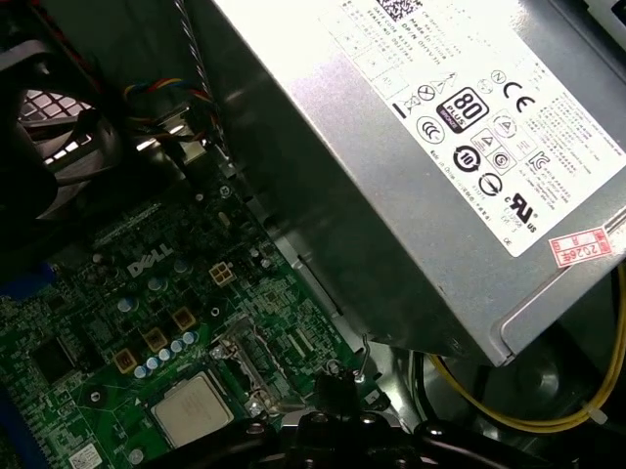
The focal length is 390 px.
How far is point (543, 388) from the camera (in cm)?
23.4
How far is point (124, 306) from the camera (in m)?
0.204
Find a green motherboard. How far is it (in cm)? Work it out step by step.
Location: (174, 308)
Endpoints: (23, 418), (290, 267)
Size in the image = √((290 - 23)² + (418 - 267)²) = 307 px
True size ≈ 15.9 cm
Depth = focal length · true size / size in the image = 390 · 15.9 / 307 = 20.2 cm
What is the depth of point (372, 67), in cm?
9.6
